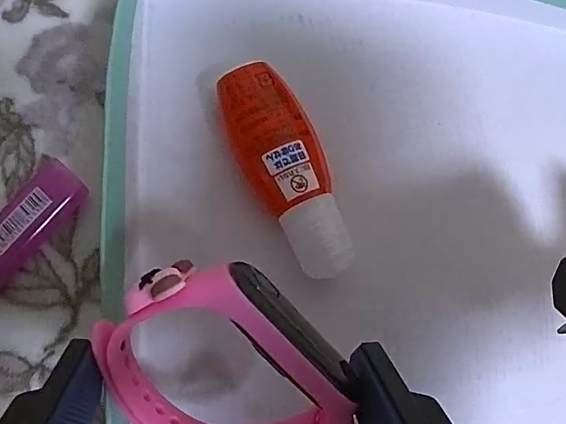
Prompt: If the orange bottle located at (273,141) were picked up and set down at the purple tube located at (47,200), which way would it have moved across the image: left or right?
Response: Left.

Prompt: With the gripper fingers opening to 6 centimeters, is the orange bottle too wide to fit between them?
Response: No.

